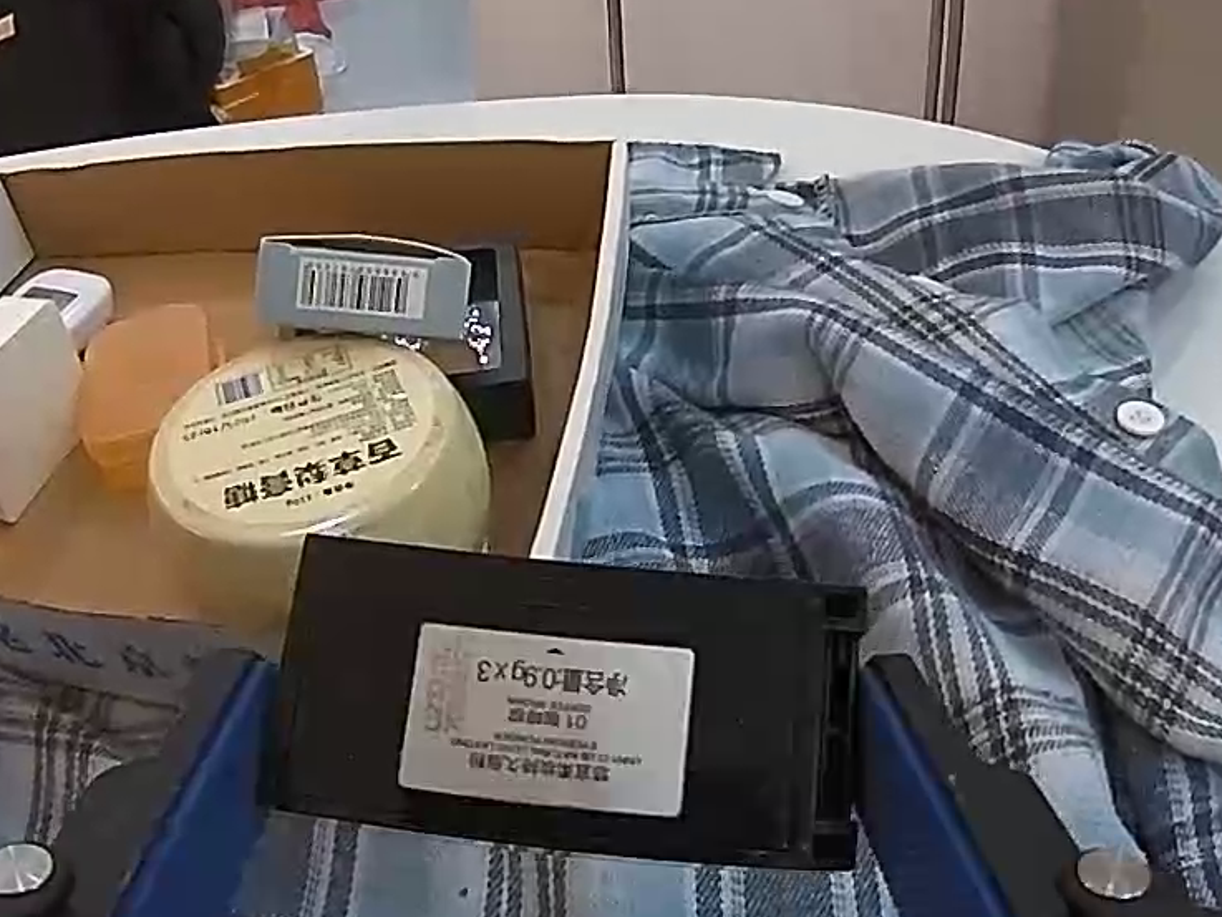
Operator: Answer farther or closer: relative to the camera, which way must the white label move to reach the plaid shirt at 974,491?
Robot: farther
Operator: Look at the plaid shirt at 974,491: is the white label to its left or its right in the photo?
Robot: left
Operator: Which way, up or down in the image, would the white label have to slide to end up at the plaid shirt at 974,491?
Robot: up
Operator: Is the white label skinnier than 1.7 in?
Robot: yes
